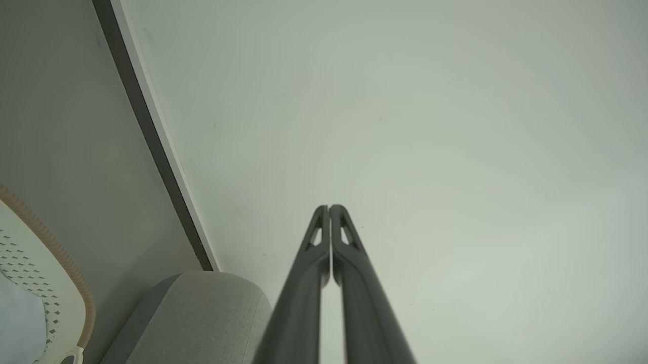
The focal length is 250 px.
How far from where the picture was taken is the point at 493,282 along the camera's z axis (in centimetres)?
93.1

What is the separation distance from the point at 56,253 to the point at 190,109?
0.412 metres

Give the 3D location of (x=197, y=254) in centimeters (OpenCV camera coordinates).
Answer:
(-46.3, 22.2, 88.6)

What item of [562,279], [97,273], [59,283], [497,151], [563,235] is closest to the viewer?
[59,283]

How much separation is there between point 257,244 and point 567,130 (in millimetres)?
944

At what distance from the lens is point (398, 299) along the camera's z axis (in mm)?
1008

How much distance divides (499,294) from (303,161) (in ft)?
3.144

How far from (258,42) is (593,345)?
1.962 meters

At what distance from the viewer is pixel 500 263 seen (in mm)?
870

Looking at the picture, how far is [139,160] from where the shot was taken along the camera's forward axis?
0.626m

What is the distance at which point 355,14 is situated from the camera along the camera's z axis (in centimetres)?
48.5

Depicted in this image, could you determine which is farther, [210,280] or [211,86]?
[210,280]

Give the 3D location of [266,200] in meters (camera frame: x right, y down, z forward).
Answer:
(-0.180, 0.023, 0.749)

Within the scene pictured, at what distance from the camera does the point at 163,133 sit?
62.8cm

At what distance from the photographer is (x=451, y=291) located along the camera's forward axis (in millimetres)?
970

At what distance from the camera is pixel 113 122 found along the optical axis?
54.2cm

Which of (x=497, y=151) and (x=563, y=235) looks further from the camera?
(x=563, y=235)

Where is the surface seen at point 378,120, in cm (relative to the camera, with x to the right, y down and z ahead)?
(13.2, -17.9, 60.4)

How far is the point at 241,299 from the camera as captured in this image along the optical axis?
619 mm

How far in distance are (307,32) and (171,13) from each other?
0.283 meters

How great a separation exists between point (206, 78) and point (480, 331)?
1.476m

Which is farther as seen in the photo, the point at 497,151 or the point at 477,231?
the point at 477,231

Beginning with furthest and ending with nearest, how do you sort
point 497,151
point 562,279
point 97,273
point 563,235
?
point 562,279
point 563,235
point 497,151
point 97,273
